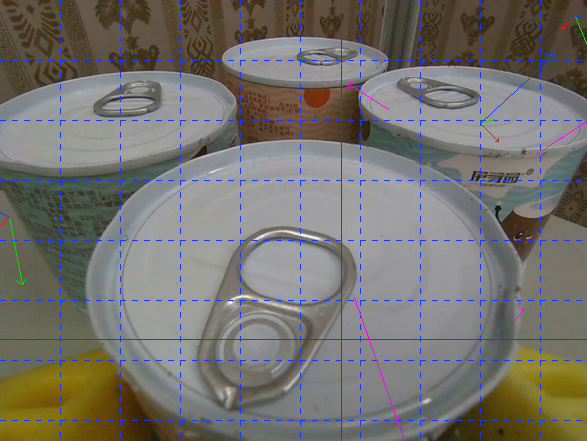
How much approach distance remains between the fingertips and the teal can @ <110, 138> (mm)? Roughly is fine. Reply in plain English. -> The teal can @ <110, 138>: 30 millimeters.
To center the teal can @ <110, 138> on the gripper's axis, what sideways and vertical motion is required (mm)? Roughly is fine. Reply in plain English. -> Go 54 millimeters left and 49 millimeters up.
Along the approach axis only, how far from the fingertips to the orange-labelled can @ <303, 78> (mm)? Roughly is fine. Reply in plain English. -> 84 millimeters.
